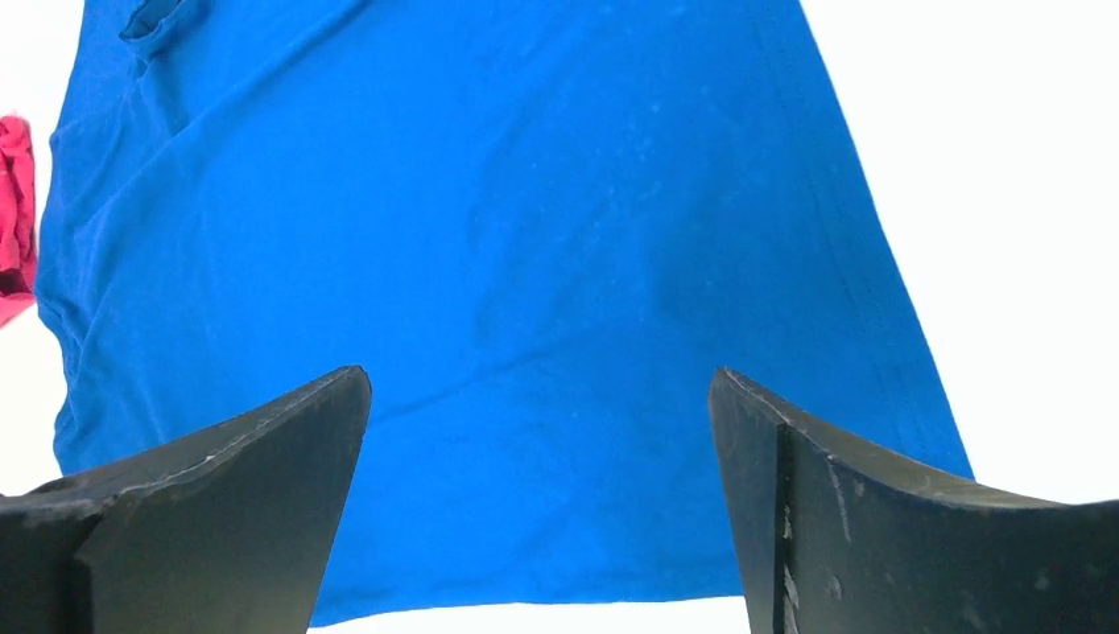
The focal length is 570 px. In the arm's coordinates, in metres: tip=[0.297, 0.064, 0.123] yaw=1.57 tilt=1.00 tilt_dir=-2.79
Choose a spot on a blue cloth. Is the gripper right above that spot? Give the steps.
Blue cloth: pixel (503, 198)
Where the gripper would land: (664, 362)
Gap right in the image ≈ -0.082 m
Gap up in the image ≈ 0.081 m
Image right, in the arm's axes = (cos(yaw), sin(yaw)) = (cos(1.57), sin(1.57)) = (0.001, 1.000)
Image up, in the arm's axes = (-sin(yaw), cos(yaw)) = (-1.000, 0.001)
Move = gap right * image right + gap up * image up = -0.082 * (0.001, 1.000) + 0.081 * (-1.000, 0.001) = (-0.081, -0.082) m
New position = tip + move = (0.297, 0.064) + (-0.081, -0.082) = (0.216, -0.018) m
Distance to move = sqrt((-0.081)^2 + (-0.082)^2) = 0.115 m
Lined up (within 0.02 m)? 0.115 >= 0.02, so no
